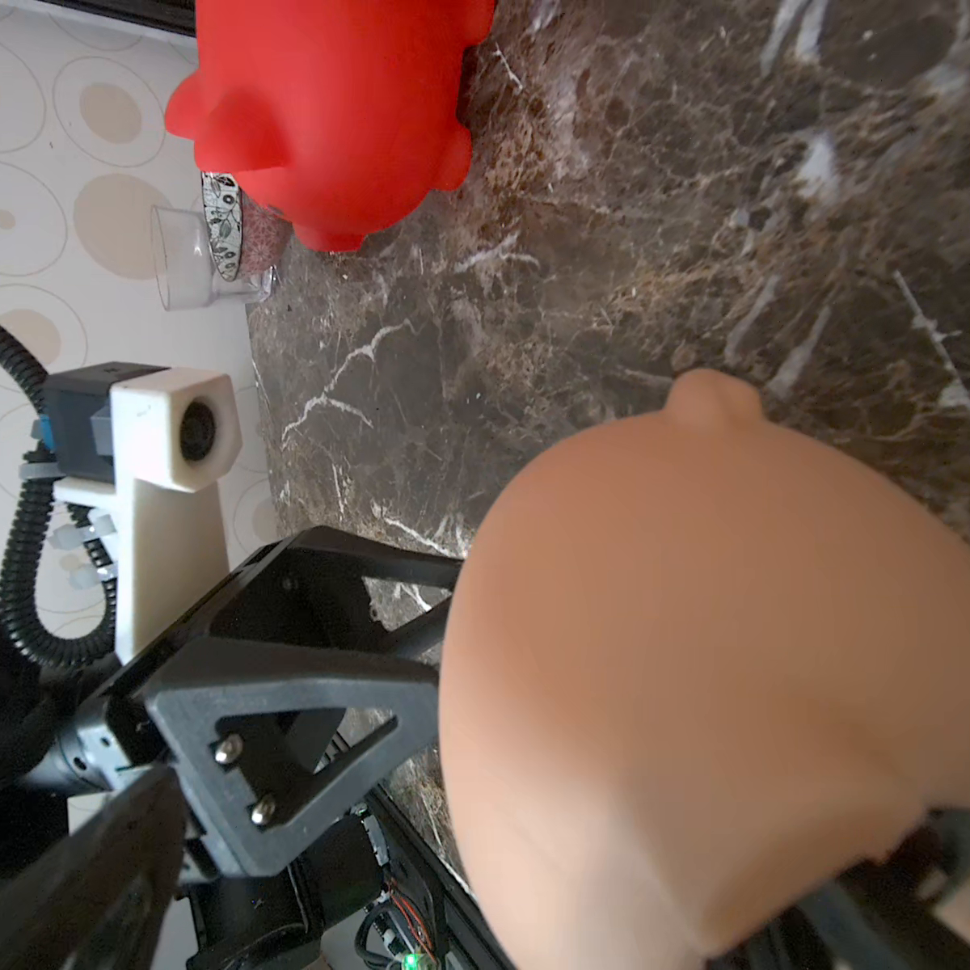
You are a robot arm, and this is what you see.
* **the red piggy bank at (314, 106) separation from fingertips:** 207 mm
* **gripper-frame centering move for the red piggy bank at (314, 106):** 50 mm to the left, then 113 mm up
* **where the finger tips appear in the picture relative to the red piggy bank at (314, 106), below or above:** below
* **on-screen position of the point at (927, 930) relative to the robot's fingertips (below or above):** below
